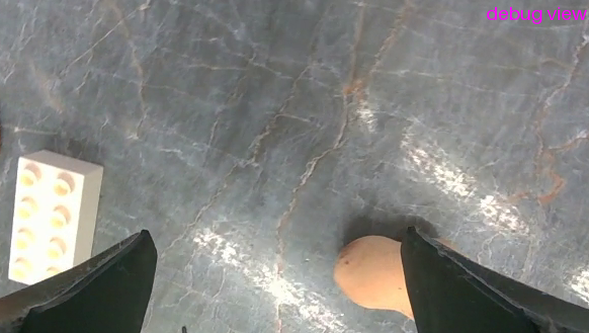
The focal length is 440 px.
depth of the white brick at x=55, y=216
19.5cm

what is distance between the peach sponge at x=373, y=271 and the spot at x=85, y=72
16.0cm

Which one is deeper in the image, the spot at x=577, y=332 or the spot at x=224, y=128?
the spot at x=224, y=128

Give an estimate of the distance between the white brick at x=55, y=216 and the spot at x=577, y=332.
19.9cm

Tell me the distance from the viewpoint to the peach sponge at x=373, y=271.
18.7cm

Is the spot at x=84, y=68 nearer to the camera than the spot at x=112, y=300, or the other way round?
the spot at x=112, y=300

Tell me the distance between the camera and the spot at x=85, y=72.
20.3cm

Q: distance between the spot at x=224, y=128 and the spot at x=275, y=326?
10.6cm

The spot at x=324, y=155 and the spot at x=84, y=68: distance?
11.9cm

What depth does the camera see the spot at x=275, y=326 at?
22.4cm

